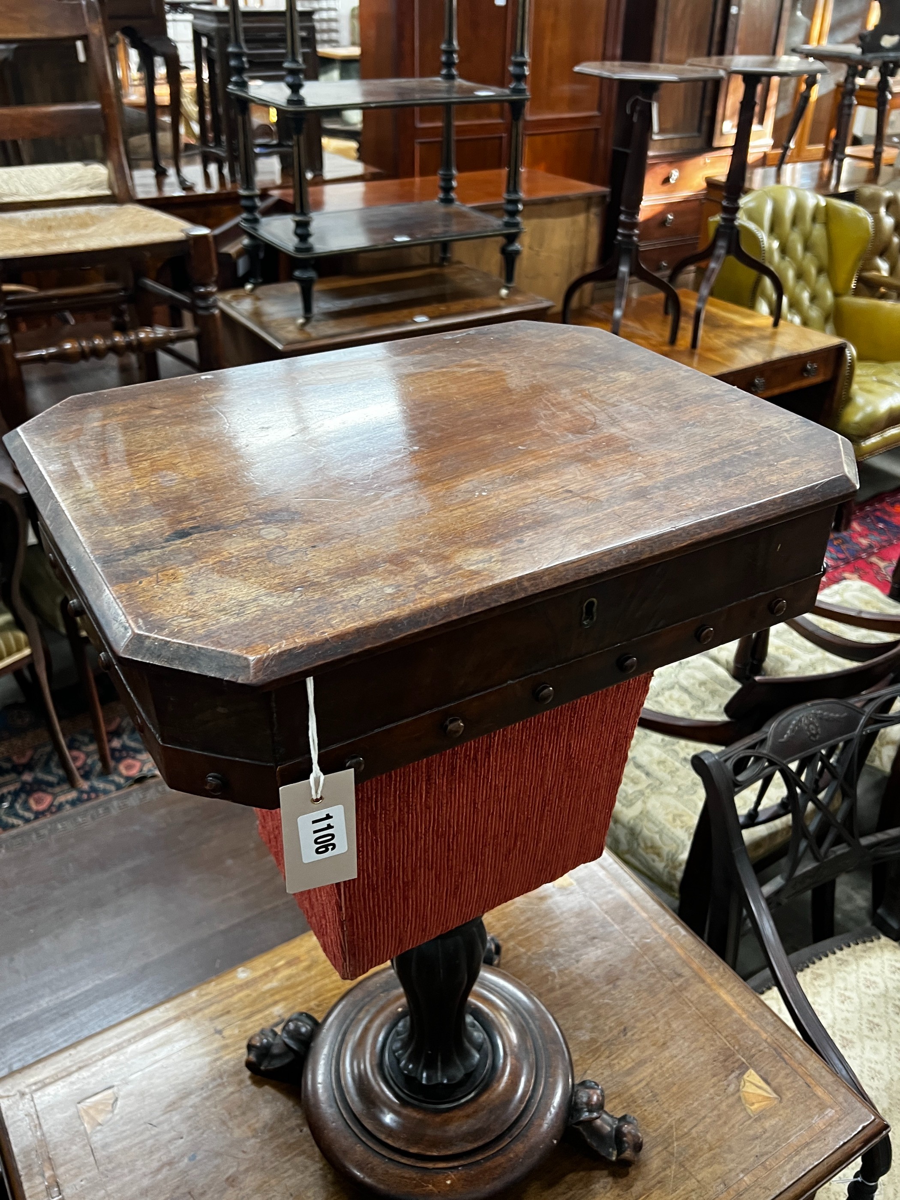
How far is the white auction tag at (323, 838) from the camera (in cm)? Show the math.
Opposite edges: (308, 780), (316, 887)
Physical span: about 7.1 cm
Apparent span = sqrt((316 - 308)^2 + (887 - 780)^2) = 107 px
Focal length: about 950 px
Distance from the camera = focal length * physical span / apparent span = 950 * 7.1 / 107 = 63.0 cm
